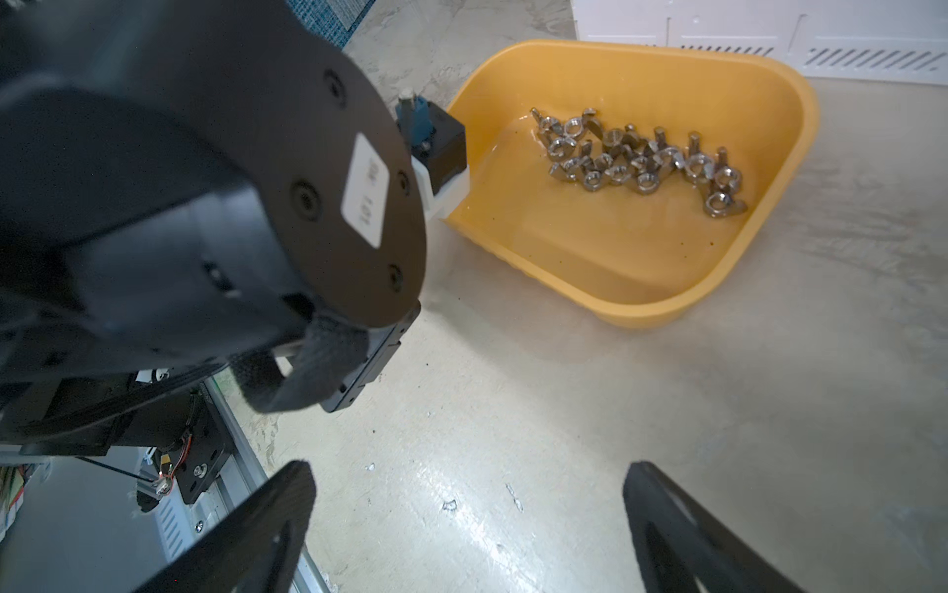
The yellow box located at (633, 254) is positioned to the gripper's right.
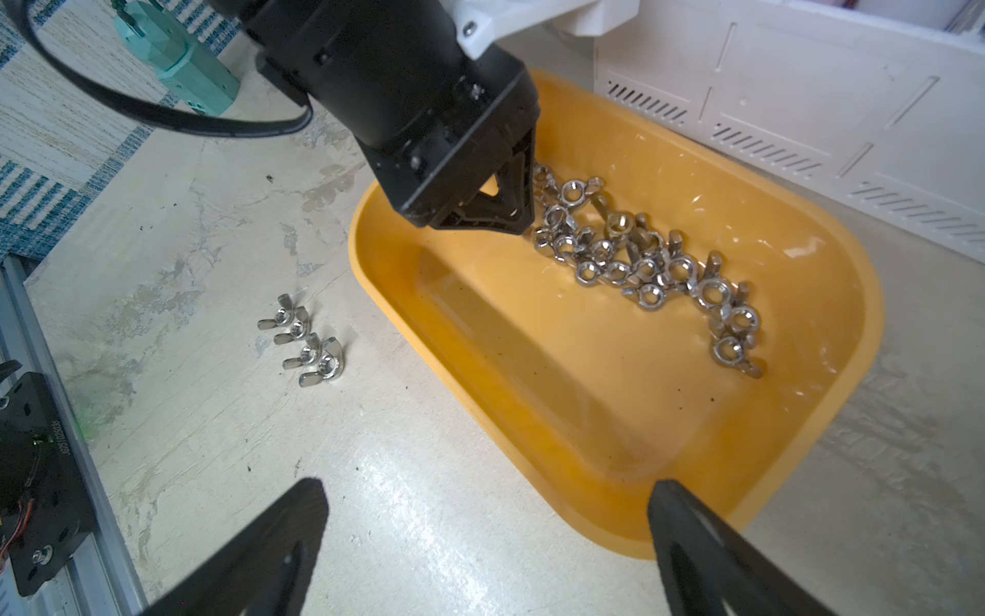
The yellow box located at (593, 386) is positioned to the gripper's right.
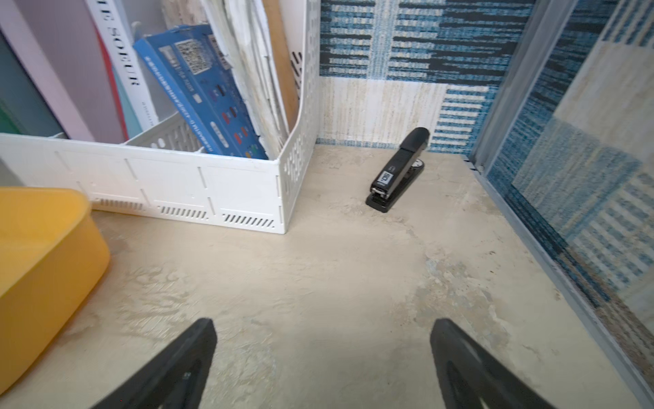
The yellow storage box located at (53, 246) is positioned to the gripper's left.
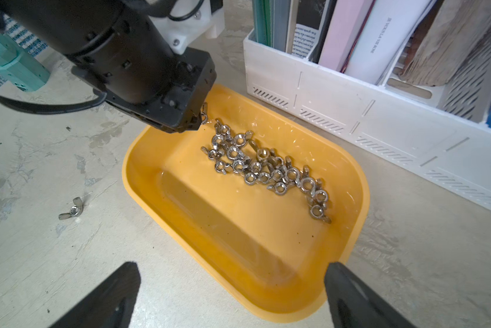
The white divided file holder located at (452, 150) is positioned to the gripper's right.
